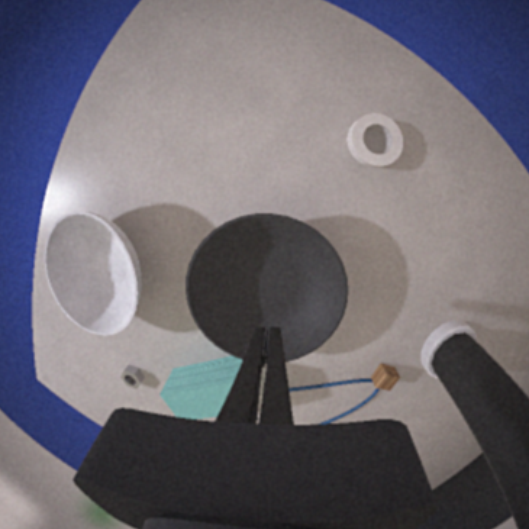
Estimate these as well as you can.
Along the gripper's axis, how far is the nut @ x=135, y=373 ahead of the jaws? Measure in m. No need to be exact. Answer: 0.09 m more.
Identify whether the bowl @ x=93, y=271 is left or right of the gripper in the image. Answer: From what I can see, left.
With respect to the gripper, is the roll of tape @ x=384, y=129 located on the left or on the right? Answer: Right, judging by the image.
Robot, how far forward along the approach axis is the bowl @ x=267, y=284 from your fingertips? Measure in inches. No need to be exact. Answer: 4 in.
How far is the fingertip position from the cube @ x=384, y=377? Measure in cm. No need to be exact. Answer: 21 cm from the fingertips.
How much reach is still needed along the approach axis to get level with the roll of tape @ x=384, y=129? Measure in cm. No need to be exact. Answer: Close to 10 cm.
